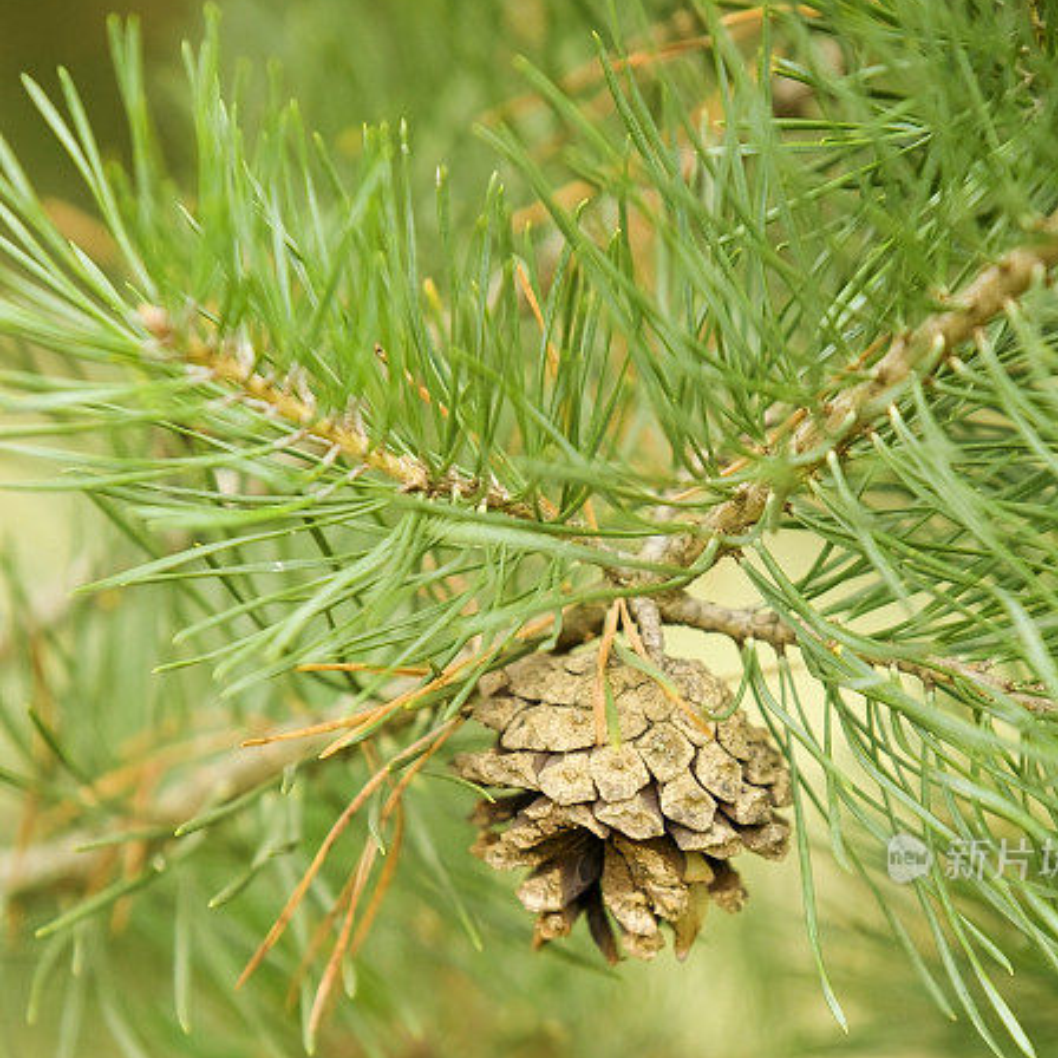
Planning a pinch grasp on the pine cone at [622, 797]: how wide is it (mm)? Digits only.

46

